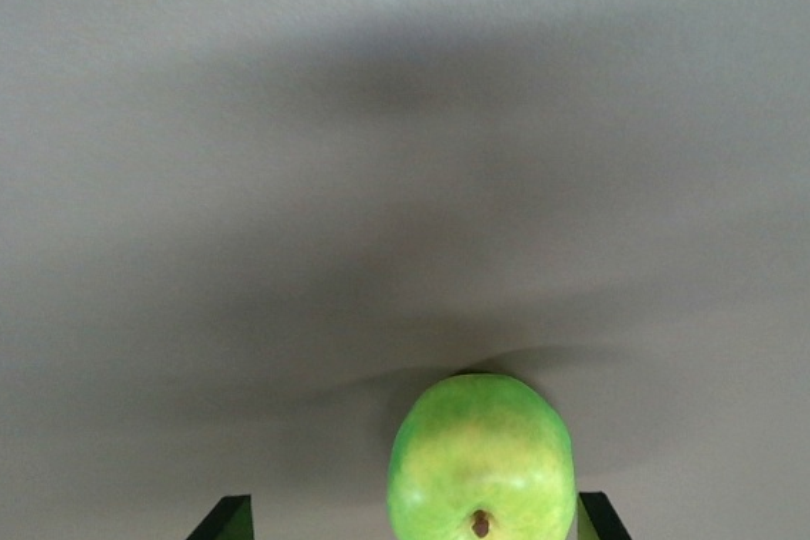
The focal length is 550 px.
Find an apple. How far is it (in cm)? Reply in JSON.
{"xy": [481, 470], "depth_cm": 20.0}
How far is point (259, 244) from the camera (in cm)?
22.5
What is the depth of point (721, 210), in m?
0.21
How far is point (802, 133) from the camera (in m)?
0.20
